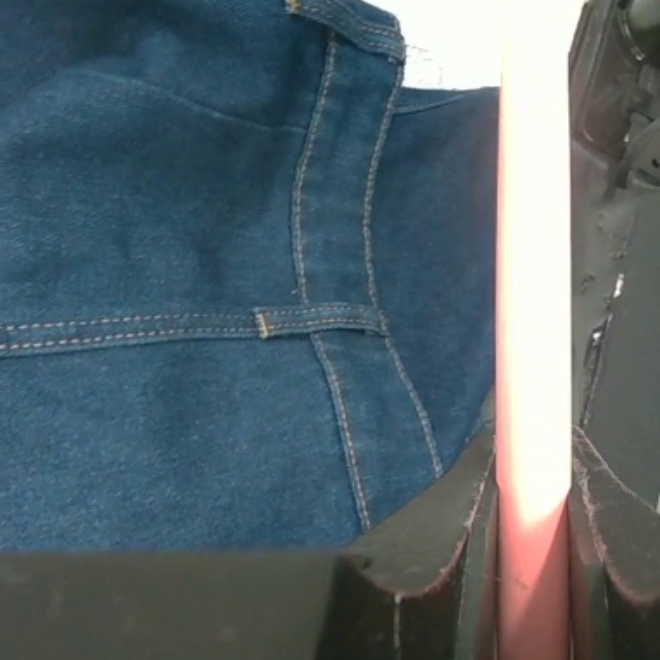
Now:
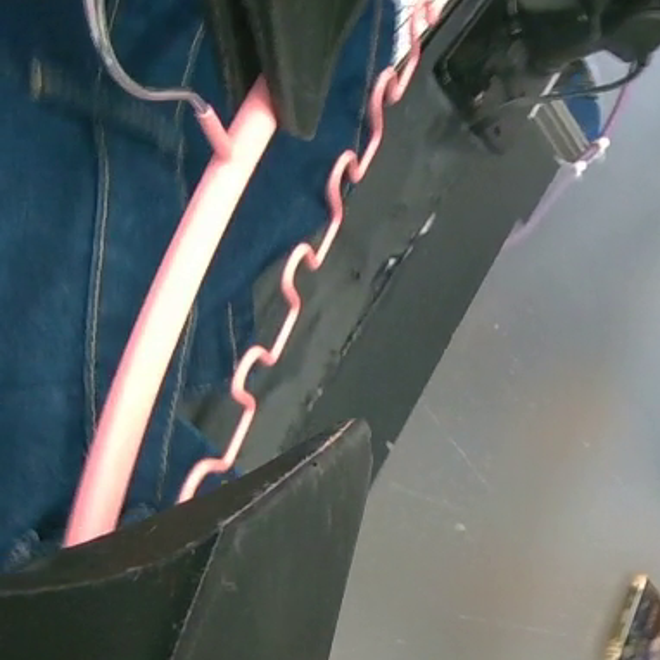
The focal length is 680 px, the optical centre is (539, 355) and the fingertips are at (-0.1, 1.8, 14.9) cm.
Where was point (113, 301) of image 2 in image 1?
[372, 485]
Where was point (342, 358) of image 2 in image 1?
[581, 446]
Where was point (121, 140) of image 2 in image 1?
[337, 341]
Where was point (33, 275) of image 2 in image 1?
[308, 491]
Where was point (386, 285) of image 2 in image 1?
[599, 361]
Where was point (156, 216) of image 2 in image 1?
[382, 394]
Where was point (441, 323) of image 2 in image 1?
out of view
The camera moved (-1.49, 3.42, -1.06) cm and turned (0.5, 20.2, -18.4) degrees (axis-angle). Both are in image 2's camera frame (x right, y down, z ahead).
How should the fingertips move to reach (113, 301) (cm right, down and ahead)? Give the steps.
Same point in image 1: (372, 485)
Lens distortion: small
Without the rotation = (372, 485) rotated by (-0.5, -20.2, 18.4) degrees = (41, 402)
Shift in y = 402 - 301 = 101 px
Pixels from centre = 402 - 355 = 47 px
Depth = (focal length * move down - pixels from centre * move ahead) / shift = (680 * 3.42 - 47 * (-1.06)) / 101 = (2325.6 - (-49.82)) / 101 = 2375.42 / 101 = 23.5 cm
Right of the camera: about -14.9 cm
Down from the camera: about -1.9 cm
Offset = (right, down, depth) - fingertips = (-14.9, -1.9, 23.5) - (-0.1, 1.8, 14.9) = (-14.8, -3.7, 8.6) cm
Would the fingertips close on that exact spot? no
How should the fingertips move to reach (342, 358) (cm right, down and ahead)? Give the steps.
Same point in image 1: (581, 446)
Lens distortion: small
Without the rotation = (581, 446) rotated by (-0.5, -20.2, 18.4) degrees = (305, 426)
Shift in y = 426 - 358 = 68 px
Pixels from centre = 426 - 355 = 71 px
Depth = (focal length * move down - pixels from centre * move ahead) / shift = (680 * 3.42 - 71 * (-1.06)) / 68 = (2325.6 - (-75.26)) / 68 = 2400.86 / 68 = 35.3 cm
Right of the camera = (x - centre x) * depth / focal length = (342 - 539) * 35.3 / 680 = -10.2 cm
Down from the camera = (y - centre y) * depth / focal length = (358 - 355) * 35.3 / 680 = 0.2 cm
Offset = (right, down, depth) - fingertips = (-10.2, 0.2, 35.3) - (-0.1, 1.8, 14.9) = (-10.1, -1.6, 20.4) cm
Would the fingertips close on that exact spot? no
